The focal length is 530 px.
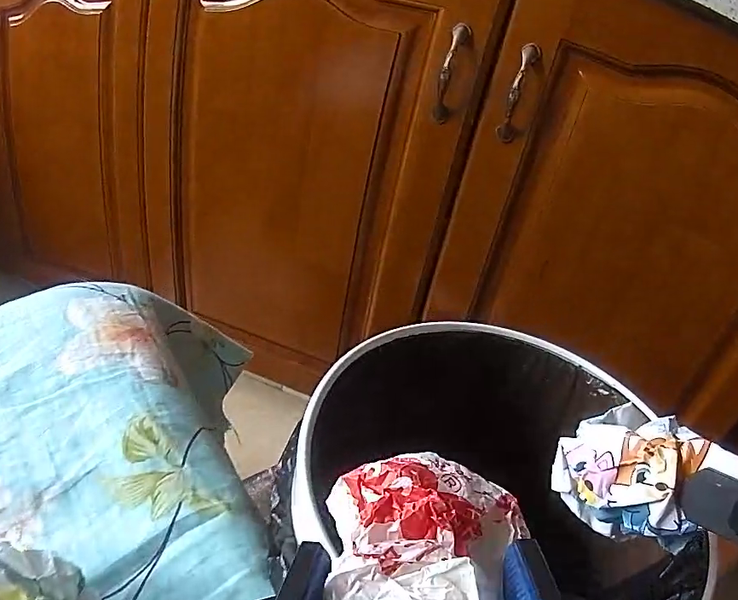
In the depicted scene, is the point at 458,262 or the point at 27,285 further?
the point at 27,285

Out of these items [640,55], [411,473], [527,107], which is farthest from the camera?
[527,107]

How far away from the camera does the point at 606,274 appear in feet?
1.804

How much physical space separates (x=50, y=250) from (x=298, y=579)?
1051 mm

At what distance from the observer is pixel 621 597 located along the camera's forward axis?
205 mm

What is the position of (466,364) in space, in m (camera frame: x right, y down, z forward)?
(0.049, 0.032, 0.262)

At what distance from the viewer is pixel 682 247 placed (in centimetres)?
49.9

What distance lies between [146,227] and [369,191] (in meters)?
0.389

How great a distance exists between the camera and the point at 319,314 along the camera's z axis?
0.722 meters

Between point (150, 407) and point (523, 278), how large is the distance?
1.509 ft

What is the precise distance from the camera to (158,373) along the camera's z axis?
0.265 metres

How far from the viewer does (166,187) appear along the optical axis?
0.715m

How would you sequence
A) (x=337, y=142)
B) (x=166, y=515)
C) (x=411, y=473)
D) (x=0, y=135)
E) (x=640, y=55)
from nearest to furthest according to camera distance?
(x=411, y=473), (x=166, y=515), (x=640, y=55), (x=337, y=142), (x=0, y=135)

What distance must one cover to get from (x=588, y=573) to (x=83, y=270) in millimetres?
965

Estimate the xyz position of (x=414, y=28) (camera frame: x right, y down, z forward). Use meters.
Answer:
(0.038, -0.271, 0.475)

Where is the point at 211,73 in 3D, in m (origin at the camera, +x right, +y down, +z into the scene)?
(-0.192, -0.284, 0.591)

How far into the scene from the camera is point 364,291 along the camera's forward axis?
67.2 centimetres

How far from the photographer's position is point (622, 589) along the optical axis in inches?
8.18

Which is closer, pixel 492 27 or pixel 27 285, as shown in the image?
pixel 492 27

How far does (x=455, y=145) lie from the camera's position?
0.522 meters

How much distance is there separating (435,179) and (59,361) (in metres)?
0.408

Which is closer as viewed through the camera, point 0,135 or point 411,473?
point 411,473

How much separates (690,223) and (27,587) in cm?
59.3
